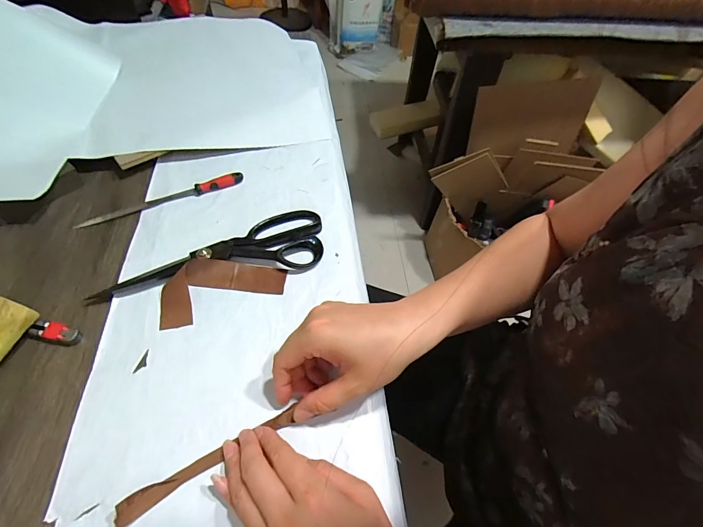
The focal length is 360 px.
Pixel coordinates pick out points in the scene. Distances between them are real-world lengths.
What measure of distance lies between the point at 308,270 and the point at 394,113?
127.2cm

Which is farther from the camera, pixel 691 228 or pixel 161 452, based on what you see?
pixel 161 452

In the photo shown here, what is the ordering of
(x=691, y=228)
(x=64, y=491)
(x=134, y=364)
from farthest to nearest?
1. (x=134, y=364)
2. (x=64, y=491)
3. (x=691, y=228)

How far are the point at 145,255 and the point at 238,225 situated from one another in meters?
0.103

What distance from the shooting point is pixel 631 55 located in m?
0.840

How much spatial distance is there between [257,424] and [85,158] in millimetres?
394

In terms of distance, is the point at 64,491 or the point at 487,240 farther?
the point at 487,240

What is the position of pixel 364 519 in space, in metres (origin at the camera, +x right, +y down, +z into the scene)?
(0.008, 0.166, 0.234)

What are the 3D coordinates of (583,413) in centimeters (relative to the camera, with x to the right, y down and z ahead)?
(14.6, 9.5, 22.9)

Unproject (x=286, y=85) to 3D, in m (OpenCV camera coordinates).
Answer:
(-0.105, -0.287, 0.584)

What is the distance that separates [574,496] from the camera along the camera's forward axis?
0.235 meters

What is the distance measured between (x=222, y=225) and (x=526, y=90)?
890mm

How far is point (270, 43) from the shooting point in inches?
25.89

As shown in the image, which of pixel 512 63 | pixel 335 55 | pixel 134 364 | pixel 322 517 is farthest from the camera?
pixel 335 55

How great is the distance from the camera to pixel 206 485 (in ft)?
0.911

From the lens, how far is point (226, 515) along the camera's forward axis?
0.268 metres

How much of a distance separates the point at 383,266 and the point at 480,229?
1.215 feet

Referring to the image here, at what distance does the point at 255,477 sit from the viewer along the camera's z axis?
0.823 feet

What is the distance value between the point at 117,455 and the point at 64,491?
0.126 feet

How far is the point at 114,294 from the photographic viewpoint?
36.5cm

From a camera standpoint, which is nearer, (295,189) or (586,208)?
(586,208)

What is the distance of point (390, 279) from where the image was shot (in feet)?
4.232

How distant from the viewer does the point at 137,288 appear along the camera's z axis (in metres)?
0.372
